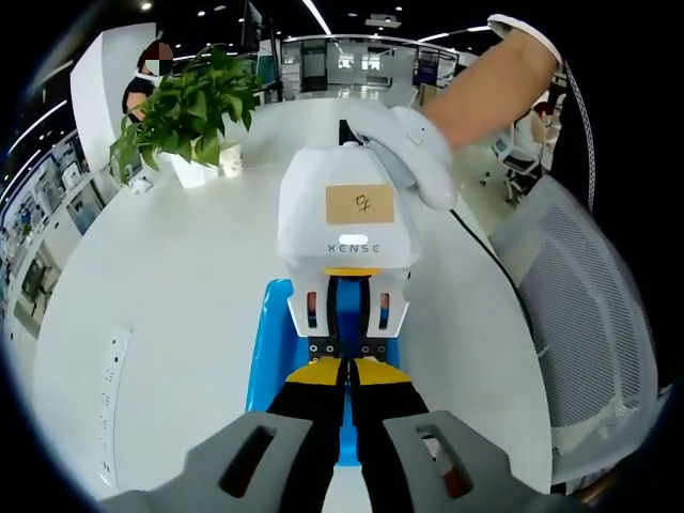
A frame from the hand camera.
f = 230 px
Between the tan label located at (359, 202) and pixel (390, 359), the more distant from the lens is pixel (390, 359).
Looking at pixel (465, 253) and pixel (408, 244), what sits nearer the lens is pixel (408, 244).
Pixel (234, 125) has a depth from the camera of 873 millimeters.
